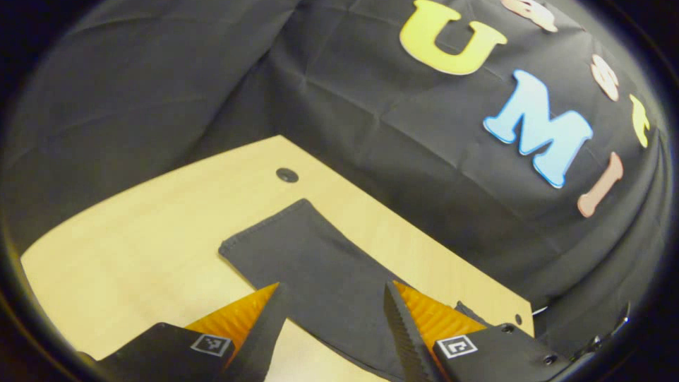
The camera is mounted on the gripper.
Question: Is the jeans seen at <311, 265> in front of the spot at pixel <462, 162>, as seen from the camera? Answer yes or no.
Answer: yes

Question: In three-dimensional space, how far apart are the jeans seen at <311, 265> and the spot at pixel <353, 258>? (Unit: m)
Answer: 0.089 metres

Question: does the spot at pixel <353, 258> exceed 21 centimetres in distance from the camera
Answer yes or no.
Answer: yes

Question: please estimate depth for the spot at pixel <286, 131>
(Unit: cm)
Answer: 82.2 centimetres

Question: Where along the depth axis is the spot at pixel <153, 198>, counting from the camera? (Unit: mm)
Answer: 288 millimetres

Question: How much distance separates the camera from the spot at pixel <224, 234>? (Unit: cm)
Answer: 31.9 centimetres

